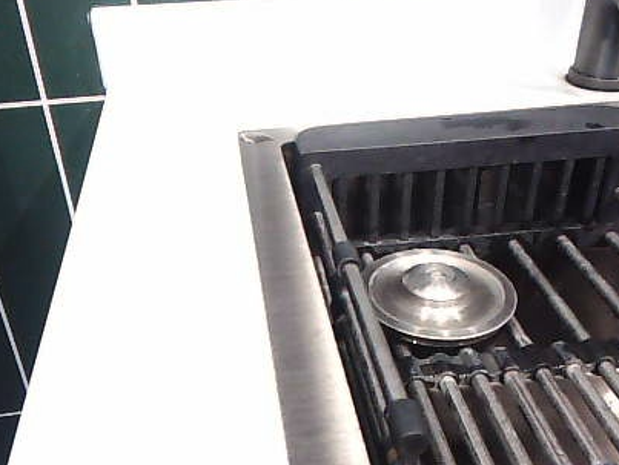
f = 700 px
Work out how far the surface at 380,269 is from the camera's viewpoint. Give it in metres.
0.404 meters

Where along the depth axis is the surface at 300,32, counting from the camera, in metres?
0.522 meters

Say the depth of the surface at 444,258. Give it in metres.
0.408 meters

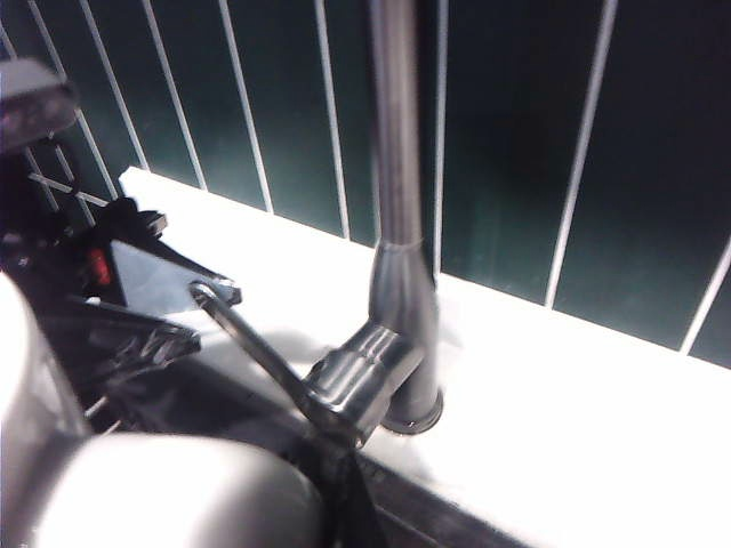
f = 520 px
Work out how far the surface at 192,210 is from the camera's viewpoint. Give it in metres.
0.468 meters

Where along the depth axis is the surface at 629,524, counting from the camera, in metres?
0.283 meters

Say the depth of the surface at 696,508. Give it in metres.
0.287 meters

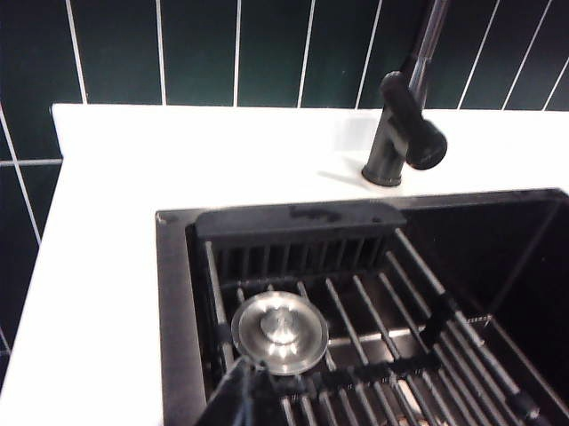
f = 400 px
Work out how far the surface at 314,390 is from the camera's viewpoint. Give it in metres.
0.324 meters

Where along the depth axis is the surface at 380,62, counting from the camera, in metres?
0.488 meters

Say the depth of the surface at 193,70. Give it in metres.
0.429 meters

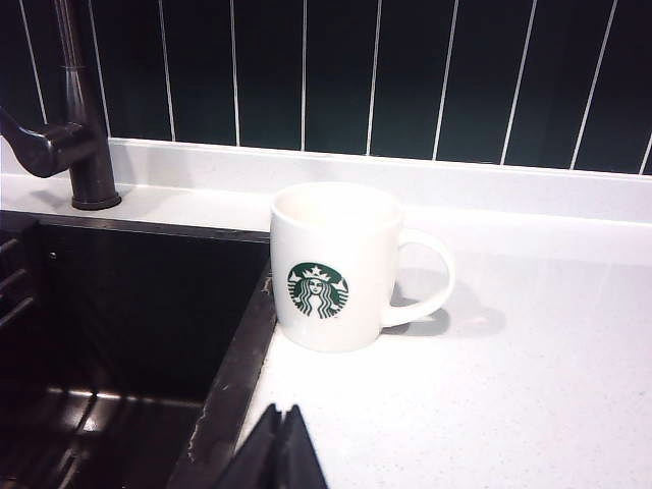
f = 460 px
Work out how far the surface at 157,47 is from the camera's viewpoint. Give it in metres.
0.514 meters

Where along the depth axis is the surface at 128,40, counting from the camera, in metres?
0.513 meters

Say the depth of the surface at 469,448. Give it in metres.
0.242 meters

